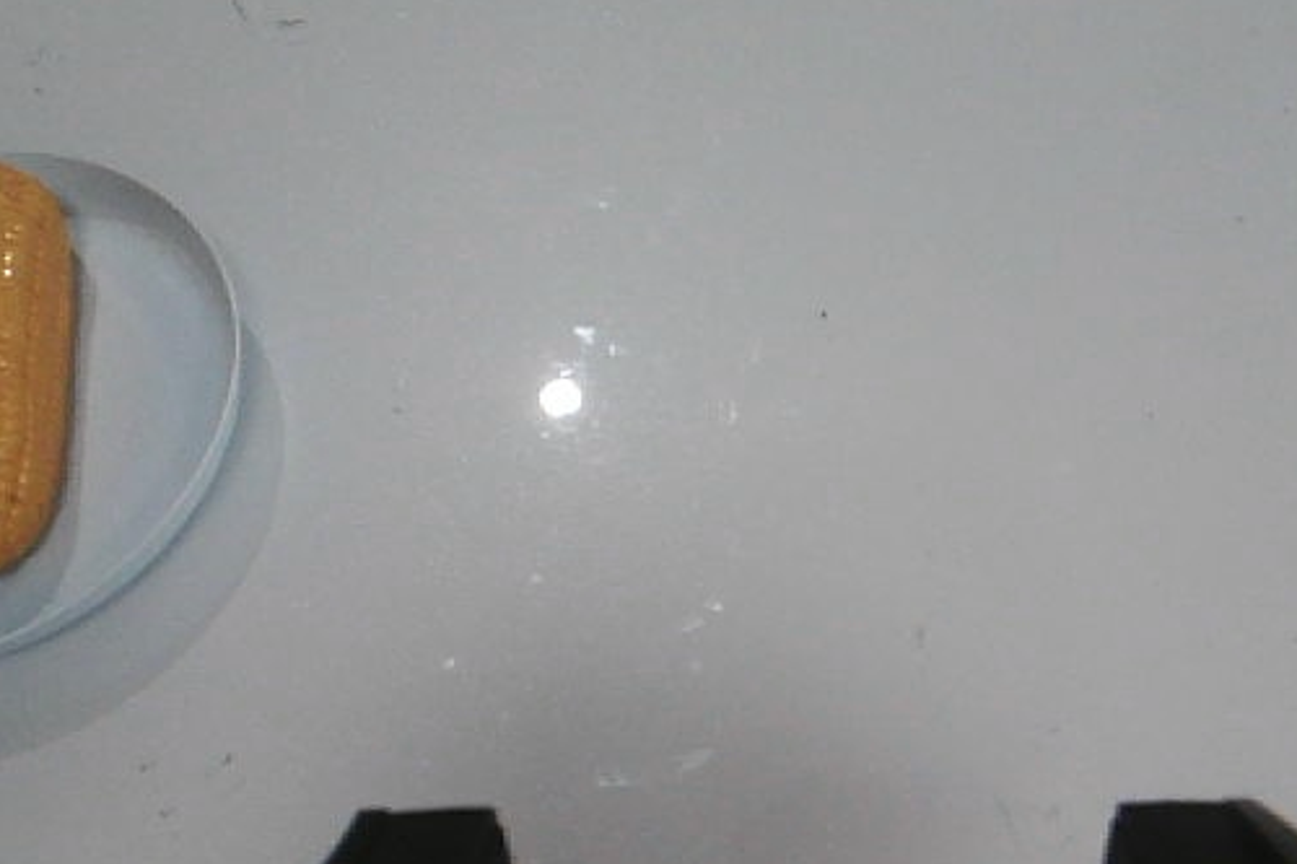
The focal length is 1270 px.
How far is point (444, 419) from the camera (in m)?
0.407
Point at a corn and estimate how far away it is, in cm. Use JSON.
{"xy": [9, 354], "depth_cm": 37.8}
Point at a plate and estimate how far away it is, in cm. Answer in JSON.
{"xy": [177, 432], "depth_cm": 40.5}
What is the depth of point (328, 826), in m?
0.353
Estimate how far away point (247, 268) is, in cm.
43.2
